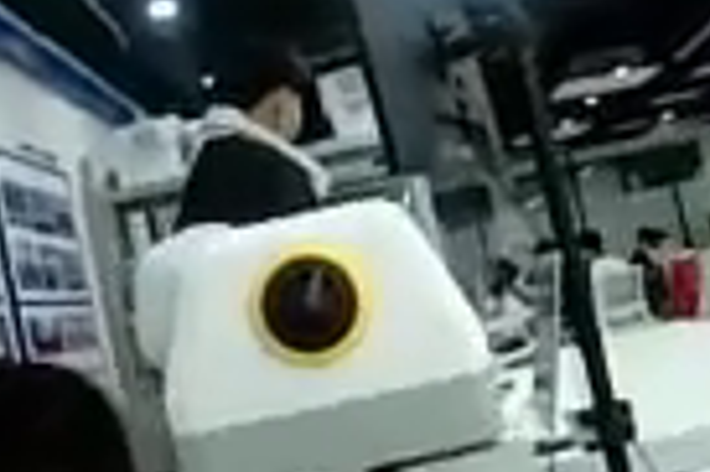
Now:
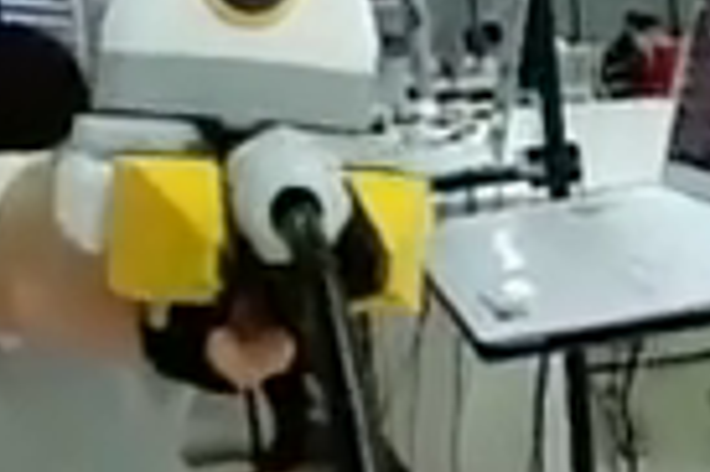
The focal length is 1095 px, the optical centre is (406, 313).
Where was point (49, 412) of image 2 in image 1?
out of view
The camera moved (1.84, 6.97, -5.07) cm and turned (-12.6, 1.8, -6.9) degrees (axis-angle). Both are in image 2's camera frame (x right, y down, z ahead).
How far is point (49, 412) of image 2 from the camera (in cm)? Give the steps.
Same point in image 1: out of view, so can't triangulate
Estimated depth ~ 39.1 cm
